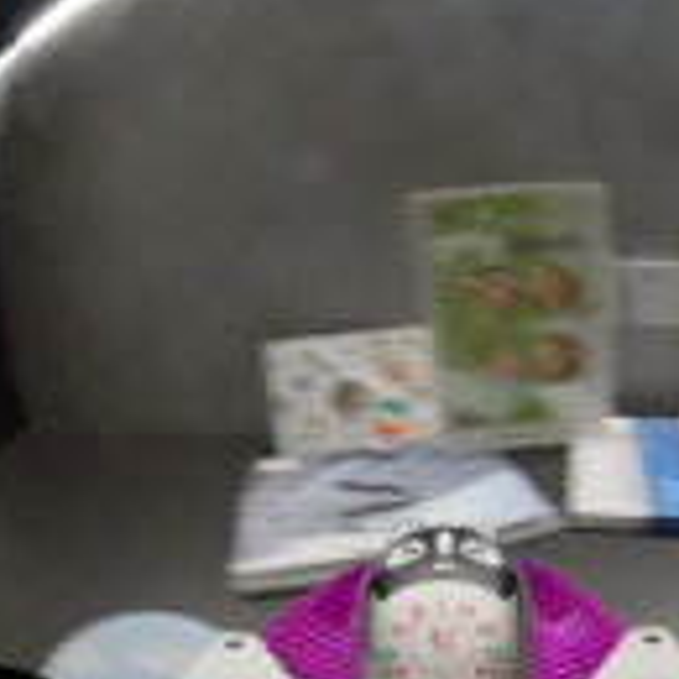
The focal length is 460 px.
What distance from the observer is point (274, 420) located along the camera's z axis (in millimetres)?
682

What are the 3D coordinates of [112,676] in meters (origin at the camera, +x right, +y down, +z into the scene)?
(-0.207, 0.256, 0.255)

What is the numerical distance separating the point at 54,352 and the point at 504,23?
0.929 meters

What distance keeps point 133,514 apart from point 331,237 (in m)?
0.438

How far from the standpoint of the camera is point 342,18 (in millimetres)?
516

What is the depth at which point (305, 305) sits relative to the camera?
0.626 meters

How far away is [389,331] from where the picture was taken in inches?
23.31

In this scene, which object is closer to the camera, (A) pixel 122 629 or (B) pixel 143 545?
(A) pixel 122 629

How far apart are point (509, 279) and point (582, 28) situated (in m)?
0.382

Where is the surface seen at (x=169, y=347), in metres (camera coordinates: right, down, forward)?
(-0.274, 0.006, 0.697)

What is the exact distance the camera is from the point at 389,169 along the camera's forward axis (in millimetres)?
556

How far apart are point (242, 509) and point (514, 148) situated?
1.784 feet

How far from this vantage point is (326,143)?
22.28 inches

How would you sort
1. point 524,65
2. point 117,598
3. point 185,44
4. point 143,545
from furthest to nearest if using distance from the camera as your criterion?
1. point 185,44
2. point 524,65
3. point 143,545
4. point 117,598

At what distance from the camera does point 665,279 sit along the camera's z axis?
0.490 m

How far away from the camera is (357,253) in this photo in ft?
1.941

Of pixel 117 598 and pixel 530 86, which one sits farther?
pixel 530 86

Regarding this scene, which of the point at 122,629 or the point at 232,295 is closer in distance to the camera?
the point at 122,629

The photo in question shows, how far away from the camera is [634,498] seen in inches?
14.09

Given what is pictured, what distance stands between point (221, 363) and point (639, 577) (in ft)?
1.982

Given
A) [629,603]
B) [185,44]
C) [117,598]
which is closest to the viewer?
[629,603]

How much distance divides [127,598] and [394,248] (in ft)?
1.673

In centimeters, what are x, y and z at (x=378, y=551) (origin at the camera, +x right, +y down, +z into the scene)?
(2.9, 18.4, 37.0)
